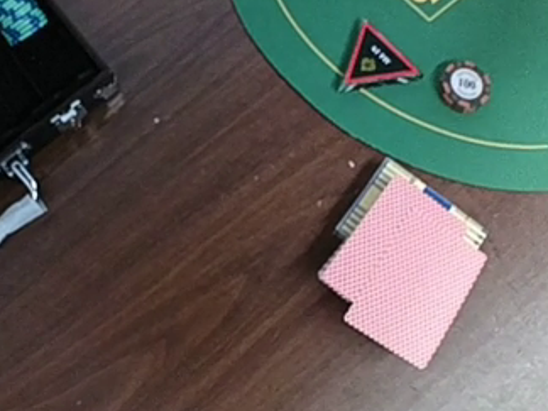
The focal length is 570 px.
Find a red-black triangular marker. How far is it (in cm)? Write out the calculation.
Location: (378, 61)
Opposite edges: (351, 54), (419, 77)
Apparent size = √((419 − 351)² + (77 − 54)²) = 72 px
Real size ≈ 5.6 cm
Depth = focal length × real size ÷ apparent size = 570 × 5.6 ÷ 72 = 44.3 cm
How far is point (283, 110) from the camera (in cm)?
43.1
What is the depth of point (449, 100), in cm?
41.2
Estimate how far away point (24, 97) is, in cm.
43.6
